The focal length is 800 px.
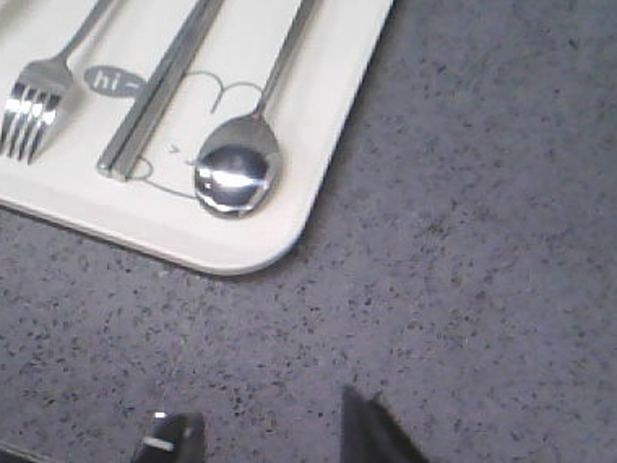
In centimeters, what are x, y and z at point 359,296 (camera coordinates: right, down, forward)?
(2.1, 2.7, 33.4)

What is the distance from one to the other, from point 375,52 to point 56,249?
0.185 m

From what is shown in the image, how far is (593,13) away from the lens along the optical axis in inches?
16.80

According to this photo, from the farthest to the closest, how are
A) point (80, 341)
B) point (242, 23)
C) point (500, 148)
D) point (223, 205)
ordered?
point (242, 23) → point (500, 148) → point (223, 205) → point (80, 341)

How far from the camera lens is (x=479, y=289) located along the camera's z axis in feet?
1.111

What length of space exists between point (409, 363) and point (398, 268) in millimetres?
43

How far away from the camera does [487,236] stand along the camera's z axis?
0.352 metres

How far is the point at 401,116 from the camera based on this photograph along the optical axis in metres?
0.385

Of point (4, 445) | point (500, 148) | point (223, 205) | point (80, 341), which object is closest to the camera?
point (4, 445)

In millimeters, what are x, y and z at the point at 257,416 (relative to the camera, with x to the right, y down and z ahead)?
(-20, 71, 304)

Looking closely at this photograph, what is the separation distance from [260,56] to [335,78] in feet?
0.129

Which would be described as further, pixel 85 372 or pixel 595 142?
pixel 595 142

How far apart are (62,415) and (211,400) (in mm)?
57

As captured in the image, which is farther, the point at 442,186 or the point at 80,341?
the point at 442,186

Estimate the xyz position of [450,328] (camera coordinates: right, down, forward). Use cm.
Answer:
(5.8, 4.0, 32.8)

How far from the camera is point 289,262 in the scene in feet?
1.116

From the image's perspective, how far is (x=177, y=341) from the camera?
0.318m

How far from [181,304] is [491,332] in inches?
5.00

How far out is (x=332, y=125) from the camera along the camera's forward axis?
0.376 meters

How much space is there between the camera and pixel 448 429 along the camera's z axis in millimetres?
306

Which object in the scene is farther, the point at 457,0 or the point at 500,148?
the point at 457,0

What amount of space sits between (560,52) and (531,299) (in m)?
0.143

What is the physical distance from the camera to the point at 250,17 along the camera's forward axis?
0.412 metres
